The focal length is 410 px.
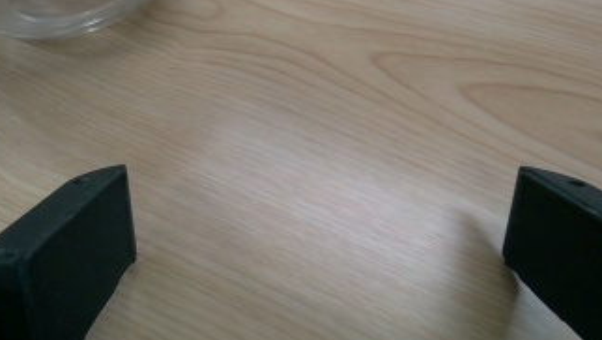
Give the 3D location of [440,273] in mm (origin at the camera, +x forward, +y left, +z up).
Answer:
(100, -33, -25)

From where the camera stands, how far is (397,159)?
11.3 centimetres

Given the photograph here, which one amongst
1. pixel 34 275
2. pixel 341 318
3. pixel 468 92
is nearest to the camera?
pixel 34 275

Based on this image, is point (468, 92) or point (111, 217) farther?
point (468, 92)

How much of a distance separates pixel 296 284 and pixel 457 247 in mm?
41

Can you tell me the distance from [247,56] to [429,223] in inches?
2.87

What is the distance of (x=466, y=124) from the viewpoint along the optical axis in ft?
0.39

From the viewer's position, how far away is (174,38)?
0.13 m

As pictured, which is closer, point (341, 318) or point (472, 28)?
point (341, 318)

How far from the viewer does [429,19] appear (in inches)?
5.32

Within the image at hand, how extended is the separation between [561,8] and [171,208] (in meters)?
0.14

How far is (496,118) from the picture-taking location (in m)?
0.12

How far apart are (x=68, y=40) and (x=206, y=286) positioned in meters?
0.09

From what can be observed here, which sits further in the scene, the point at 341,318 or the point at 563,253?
the point at 341,318

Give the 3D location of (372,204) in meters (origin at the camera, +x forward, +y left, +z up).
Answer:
(0.107, -0.019, -0.009)

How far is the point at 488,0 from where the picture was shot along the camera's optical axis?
140 millimetres

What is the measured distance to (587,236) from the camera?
0.226ft

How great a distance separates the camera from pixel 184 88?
121 millimetres

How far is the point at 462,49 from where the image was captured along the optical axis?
0.427 ft

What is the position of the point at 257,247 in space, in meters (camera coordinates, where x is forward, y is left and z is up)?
(0.102, 0.011, -0.019)

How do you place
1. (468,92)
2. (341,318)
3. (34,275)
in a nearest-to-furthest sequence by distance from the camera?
(34,275), (341,318), (468,92)

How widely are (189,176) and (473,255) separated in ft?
0.25

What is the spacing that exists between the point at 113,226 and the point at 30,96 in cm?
7.1
